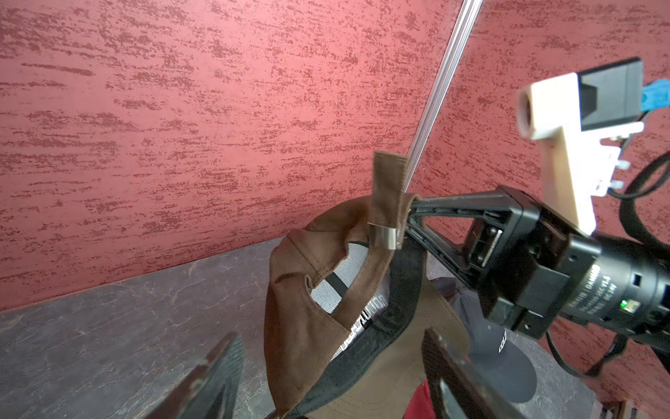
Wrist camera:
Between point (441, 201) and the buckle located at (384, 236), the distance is 0.06 metres.
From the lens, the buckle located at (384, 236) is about 0.16 metres away.
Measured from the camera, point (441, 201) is 0.18 metres away.
